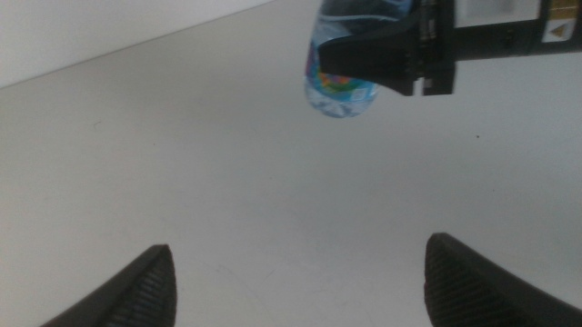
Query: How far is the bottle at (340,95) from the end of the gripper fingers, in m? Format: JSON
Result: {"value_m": 0.201}
